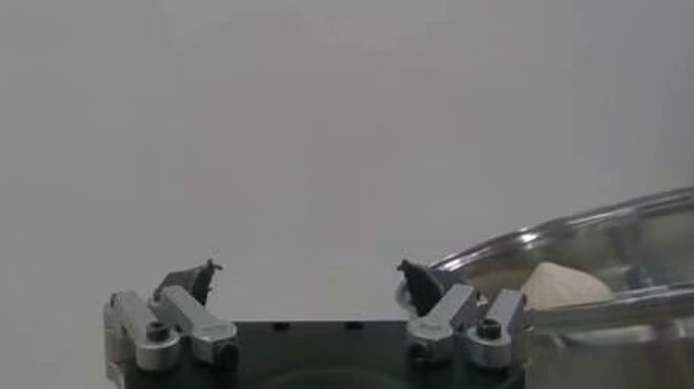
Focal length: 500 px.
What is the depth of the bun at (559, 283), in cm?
35.5
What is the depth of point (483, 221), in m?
0.680
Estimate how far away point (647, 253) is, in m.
0.403
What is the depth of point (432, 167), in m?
0.677
